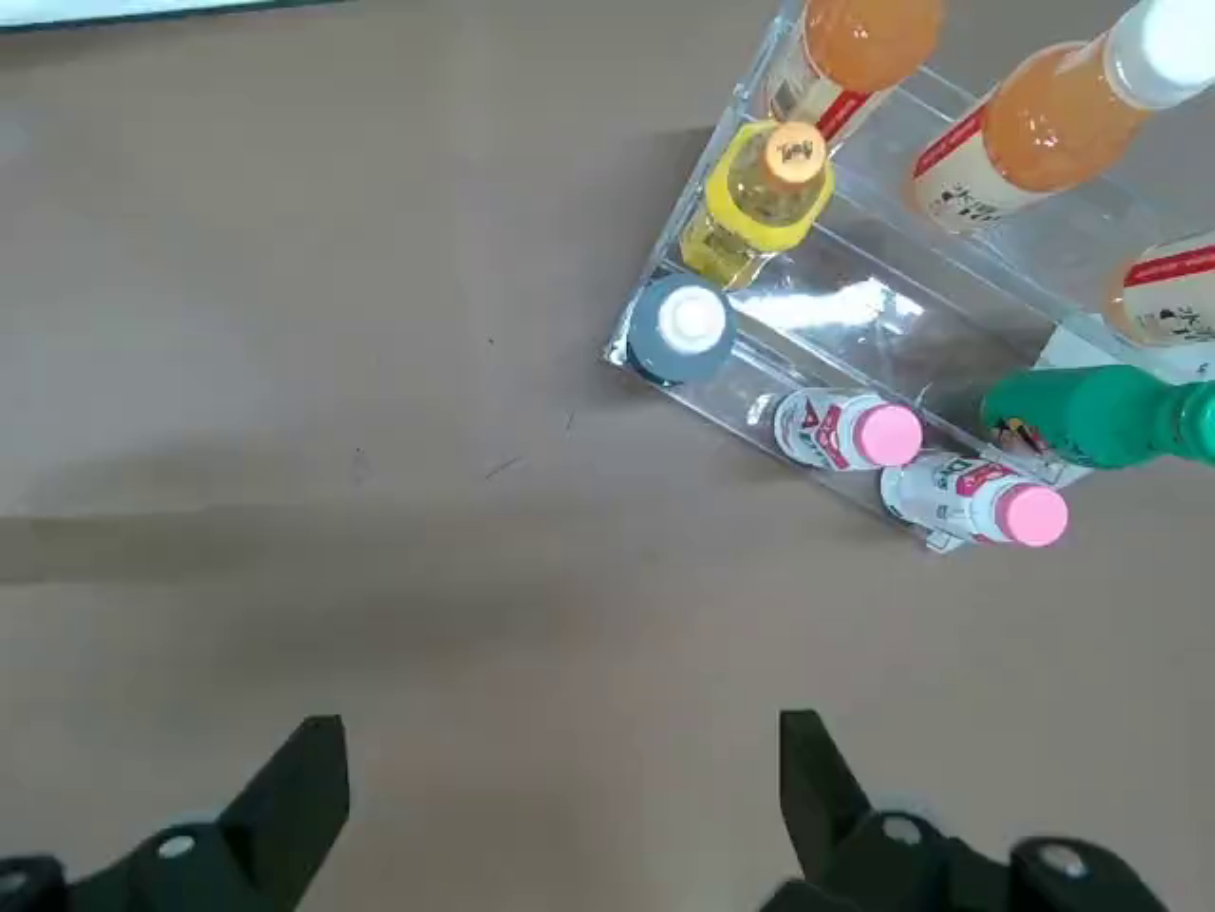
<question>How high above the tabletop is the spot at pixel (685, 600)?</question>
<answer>0 mm</answer>
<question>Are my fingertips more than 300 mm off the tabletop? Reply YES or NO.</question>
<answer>YES</answer>
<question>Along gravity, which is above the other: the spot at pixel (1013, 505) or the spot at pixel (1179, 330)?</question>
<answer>the spot at pixel (1179, 330)</answer>
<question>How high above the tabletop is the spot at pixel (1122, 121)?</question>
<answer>351 mm</answer>
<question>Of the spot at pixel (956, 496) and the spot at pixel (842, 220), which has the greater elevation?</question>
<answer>the spot at pixel (956, 496)</answer>
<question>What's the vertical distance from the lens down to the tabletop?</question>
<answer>656 mm</answer>
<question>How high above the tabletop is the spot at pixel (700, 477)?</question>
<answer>0 mm</answer>
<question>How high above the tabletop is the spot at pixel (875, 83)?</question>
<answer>295 mm</answer>
